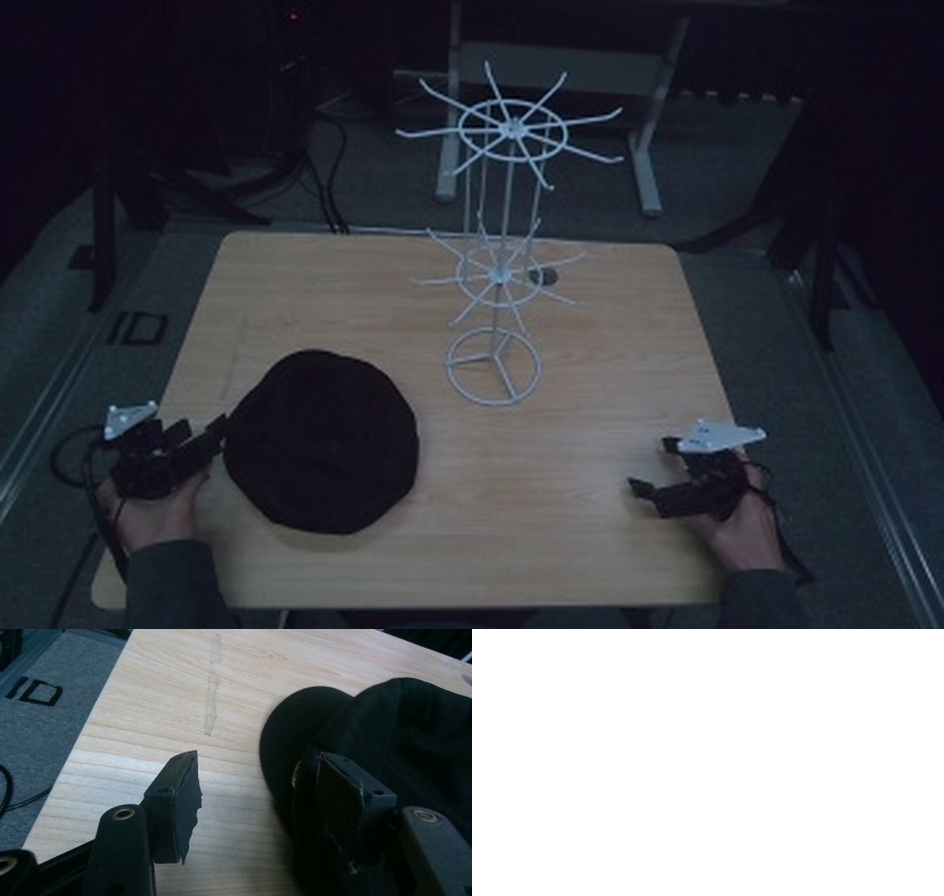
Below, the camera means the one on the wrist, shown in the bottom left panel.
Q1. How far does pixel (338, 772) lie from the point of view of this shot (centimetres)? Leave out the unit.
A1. 8.7

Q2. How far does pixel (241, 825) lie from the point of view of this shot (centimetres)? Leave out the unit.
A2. 14.8

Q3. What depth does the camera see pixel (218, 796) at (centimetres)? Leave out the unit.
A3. 15.5

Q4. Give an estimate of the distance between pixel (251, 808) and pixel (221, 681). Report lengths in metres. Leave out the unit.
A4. 0.125

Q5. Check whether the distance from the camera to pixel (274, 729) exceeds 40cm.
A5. Nope

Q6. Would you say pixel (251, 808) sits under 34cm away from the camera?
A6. Yep

